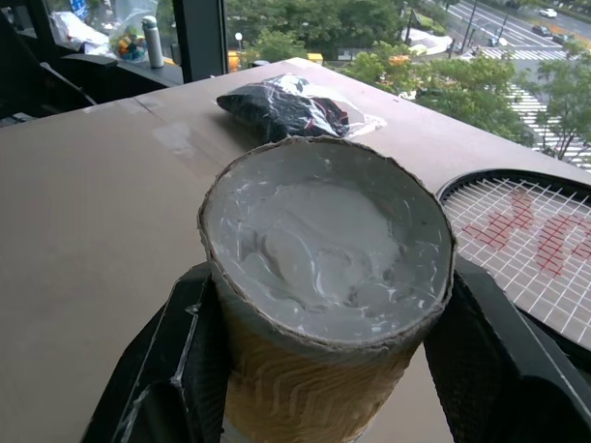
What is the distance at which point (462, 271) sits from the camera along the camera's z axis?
0.08 metres

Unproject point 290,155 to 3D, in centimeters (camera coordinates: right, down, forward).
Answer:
(-0.1, -1.4, 8.4)

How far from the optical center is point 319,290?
0.07m

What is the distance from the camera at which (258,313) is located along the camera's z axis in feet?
0.21

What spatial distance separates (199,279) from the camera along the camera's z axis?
0.08m

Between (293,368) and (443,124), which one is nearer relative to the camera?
(293,368)

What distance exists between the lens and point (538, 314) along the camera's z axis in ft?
1.04

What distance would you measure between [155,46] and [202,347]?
154.8 centimetres

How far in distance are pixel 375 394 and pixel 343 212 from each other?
0.123 feet

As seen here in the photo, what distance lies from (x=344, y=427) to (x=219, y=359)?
0.108ft

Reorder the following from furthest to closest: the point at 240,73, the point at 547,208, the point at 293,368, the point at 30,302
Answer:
1. the point at 240,73
2. the point at 547,208
3. the point at 30,302
4. the point at 293,368

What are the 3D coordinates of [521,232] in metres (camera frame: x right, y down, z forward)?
(0.233, 0.012, 0.395)

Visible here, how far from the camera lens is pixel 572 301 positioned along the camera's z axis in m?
0.33

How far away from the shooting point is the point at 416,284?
0.232ft

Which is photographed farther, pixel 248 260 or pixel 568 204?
pixel 568 204

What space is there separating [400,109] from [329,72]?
0.668ft

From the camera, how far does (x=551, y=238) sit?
390mm

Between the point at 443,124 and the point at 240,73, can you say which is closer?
the point at 443,124

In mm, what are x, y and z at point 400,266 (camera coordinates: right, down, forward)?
(20, 9, 73)

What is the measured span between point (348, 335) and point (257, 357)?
0.060 ft

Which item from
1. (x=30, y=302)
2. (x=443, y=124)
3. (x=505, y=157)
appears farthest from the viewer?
(x=443, y=124)

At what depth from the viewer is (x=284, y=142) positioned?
3.34 inches

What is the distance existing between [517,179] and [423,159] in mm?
116
